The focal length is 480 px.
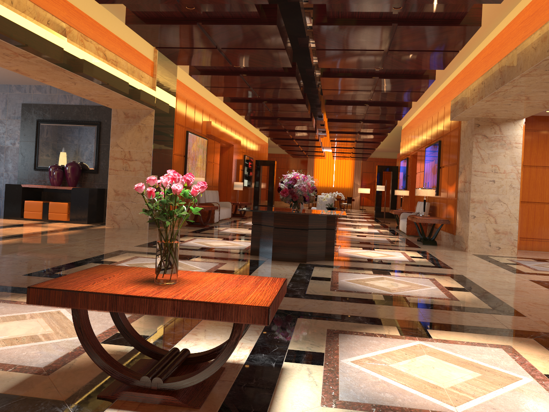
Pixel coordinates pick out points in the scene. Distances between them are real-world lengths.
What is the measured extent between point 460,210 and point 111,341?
889 centimetres

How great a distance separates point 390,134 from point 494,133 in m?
14.8

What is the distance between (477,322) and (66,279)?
3344mm

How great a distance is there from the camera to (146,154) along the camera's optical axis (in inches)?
428

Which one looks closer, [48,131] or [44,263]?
[44,263]

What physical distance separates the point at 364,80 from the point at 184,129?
5.78m

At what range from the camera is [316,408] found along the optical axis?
7.59 ft

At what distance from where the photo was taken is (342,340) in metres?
3.40

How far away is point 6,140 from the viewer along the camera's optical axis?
41.1 feet

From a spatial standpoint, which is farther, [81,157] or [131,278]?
[81,157]

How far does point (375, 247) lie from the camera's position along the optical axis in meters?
9.60

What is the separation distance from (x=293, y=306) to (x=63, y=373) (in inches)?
87.1

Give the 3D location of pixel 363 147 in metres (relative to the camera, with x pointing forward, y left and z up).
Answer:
(22.55, -4.21, 1.86)

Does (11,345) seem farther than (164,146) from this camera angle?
No

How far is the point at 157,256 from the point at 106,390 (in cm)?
70

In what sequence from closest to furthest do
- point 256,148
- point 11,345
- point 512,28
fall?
point 11,345
point 512,28
point 256,148

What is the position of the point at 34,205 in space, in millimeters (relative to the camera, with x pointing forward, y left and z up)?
(11513, 5814, -454)

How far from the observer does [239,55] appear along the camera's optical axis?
7985mm

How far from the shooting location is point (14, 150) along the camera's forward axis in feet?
41.0

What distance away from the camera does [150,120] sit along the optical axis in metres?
10.9

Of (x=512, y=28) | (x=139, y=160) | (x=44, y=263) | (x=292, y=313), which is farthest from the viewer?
(x=139, y=160)

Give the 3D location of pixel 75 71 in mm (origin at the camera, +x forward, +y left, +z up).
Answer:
(7563, 3171, 1844)

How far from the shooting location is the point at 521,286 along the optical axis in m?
6.02
